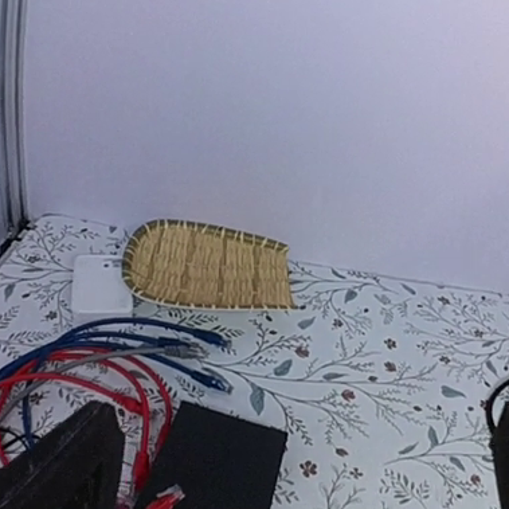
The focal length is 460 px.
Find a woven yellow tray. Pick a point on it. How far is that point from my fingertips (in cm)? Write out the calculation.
Where the fingertips would meet: pixel (307, 432), depth ≈ 9.4 cm
Woven yellow tray: pixel (183, 263), depth ≈ 57.6 cm
Forward = object depth − fingertip depth = 57.6 − 9.4 = 48.2 cm
Right of the fingertips ≈ -15.9 cm
Down from the fingertips ≈ 3.0 cm
Straight-line distance = √(forward² + right² + down²) = √(48.2² + (-15.9)² + 3.0²) = 50.8 cm
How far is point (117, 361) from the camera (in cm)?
42.0
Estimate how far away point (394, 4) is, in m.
0.49
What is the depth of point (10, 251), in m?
0.52
